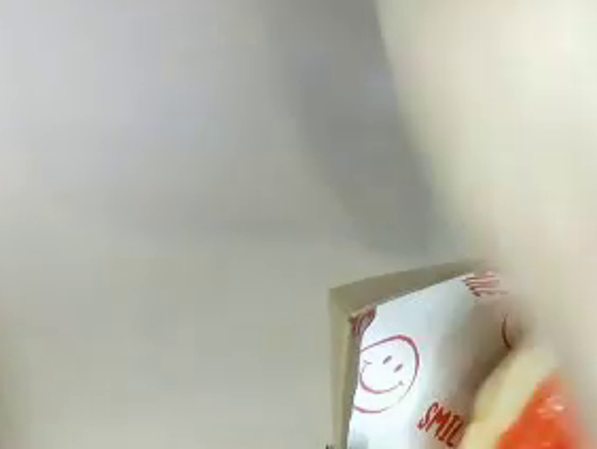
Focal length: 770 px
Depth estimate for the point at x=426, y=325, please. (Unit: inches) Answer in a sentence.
The point at x=426, y=325 lies at roughly 6 in from the camera.

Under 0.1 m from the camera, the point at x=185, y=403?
No.

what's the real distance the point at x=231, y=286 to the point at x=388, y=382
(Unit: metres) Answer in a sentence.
The estimated distance from the point at x=388, y=382 to the point at x=231, y=286 is 0.16 m.

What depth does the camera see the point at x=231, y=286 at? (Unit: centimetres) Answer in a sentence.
Along the camera's viewing axis, the point at x=231, y=286 is 31 cm out.

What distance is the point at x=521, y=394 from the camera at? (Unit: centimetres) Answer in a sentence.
The point at x=521, y=394 has a depth from the camera of 16 cm.

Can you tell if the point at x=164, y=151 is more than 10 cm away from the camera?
Yes.

